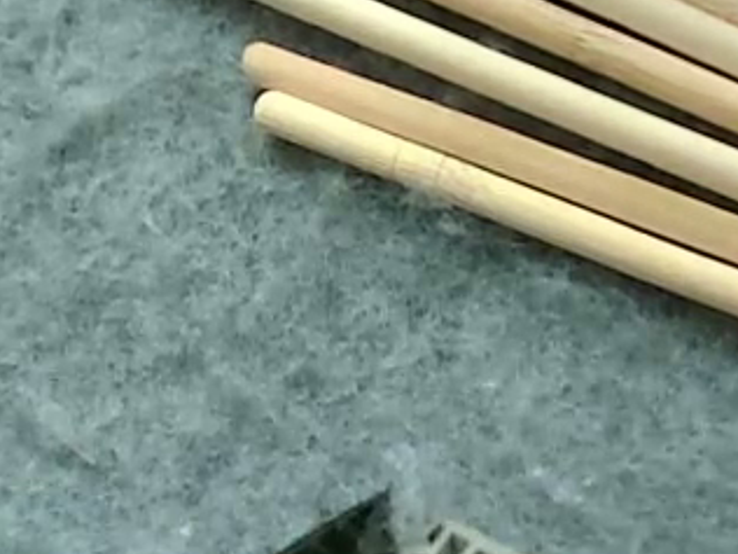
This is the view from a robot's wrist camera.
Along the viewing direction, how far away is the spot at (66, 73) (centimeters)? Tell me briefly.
From the viewpoint of this photo, the spot at (66, 73) is 15.3cm away.
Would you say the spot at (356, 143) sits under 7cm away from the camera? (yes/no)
No
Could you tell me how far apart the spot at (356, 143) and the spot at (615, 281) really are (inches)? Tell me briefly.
The direct distance between the spot at (356, 143) and the spot at (615, 281) works out to 1.5in.
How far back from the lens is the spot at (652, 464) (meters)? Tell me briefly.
The spot at (652, 464) appears at a camera distance of 0.130m.
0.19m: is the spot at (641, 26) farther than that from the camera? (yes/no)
No
